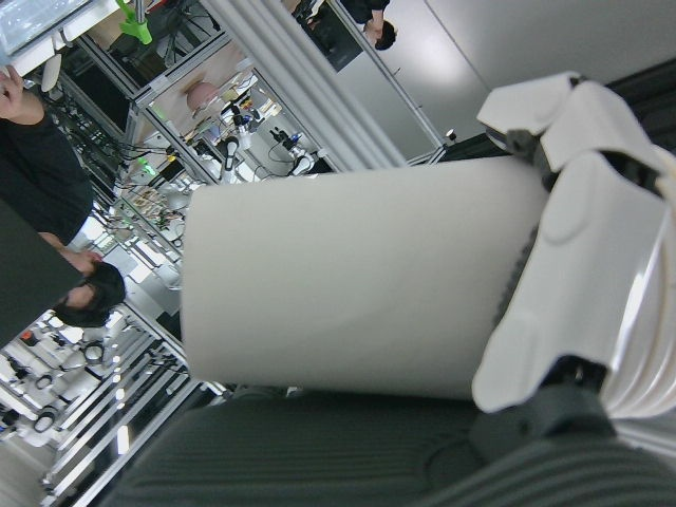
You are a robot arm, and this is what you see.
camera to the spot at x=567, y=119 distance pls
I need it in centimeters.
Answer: 8.8 centimeters
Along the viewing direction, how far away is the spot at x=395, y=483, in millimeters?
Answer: 75 millimeters
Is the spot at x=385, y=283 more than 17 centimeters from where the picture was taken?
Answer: No
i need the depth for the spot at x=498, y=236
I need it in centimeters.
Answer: 9.9 centimeters
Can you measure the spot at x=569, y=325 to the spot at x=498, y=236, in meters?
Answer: 0.030 meters
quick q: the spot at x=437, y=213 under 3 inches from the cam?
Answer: No
